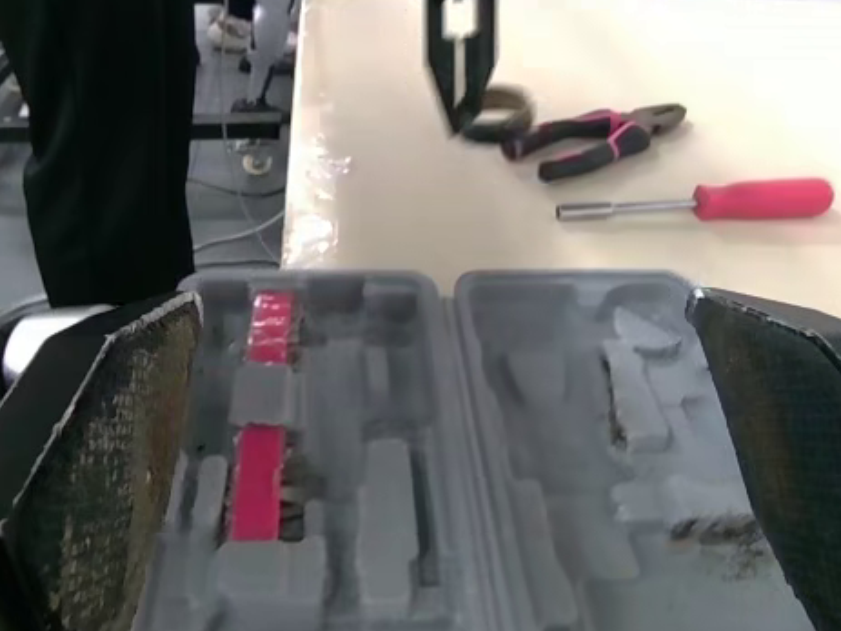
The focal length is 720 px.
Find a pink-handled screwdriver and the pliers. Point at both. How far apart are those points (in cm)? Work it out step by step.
Pink-handled screwdriver: pixel (751, 199), depth ≈ 40.0 cm
Pliers: pixel (625, 135), depth ≈ 45.2 cm
Offset in the image plane ≈ 7.0 cm
Depth offset = 45.2 − 40.0 = 5.2 cm
Straight-line distance = √(offset in the image plane² + depth offset²) = √(7.0² + 5.2²) = 8.7 cm
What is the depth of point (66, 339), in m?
0.072
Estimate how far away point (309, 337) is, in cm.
32.0
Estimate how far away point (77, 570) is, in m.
0.062
